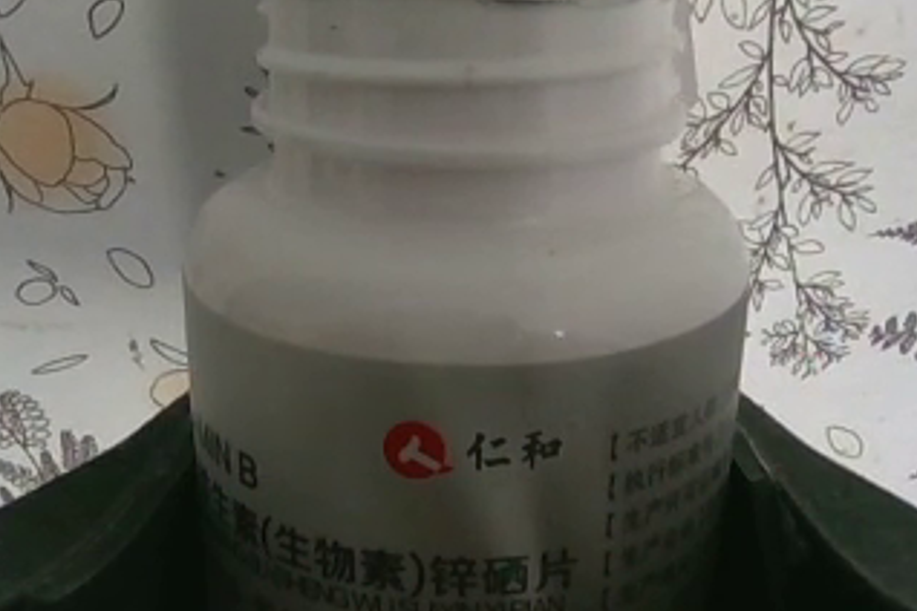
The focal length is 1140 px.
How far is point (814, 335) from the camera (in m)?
0.19
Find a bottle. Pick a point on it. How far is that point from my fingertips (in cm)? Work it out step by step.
Where the fingertips would meet: pixel (466, 371), depth ≈ 14.9 cm
Bottle: pixel (465, 306), depth ≈ 8.7 cm
Ahead = object depth - fingertip depth = 8.7 - 14.9 = -6.2 cm
Right of the fingertips ≈ 0.1 cm
Down from the fingertips ≈ -1.3 cm
Total distance = √(ahead² + right² + down²) = √((-6.2)² + 0.1² + (-1.3)²) = 6.3 cm
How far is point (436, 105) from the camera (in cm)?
8.8
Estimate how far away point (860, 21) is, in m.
0.15
